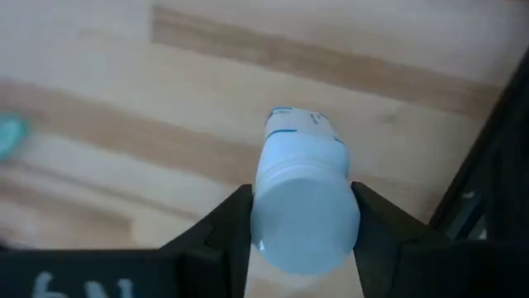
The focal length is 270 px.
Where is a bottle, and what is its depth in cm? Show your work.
Location: (306, 213)
Endpoints: (255, 186), (353, 196)
Apparent size = sqrt((353 - 255)^2 + (196 - 186)^2) = 99 px
True size: about 3.2 cm
Depth = focal length * true size / apparent size = 270 * 3.2 / 99 = 8.7 cm
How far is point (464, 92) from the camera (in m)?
0.15
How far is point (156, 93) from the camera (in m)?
0.19
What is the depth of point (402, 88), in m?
0.16
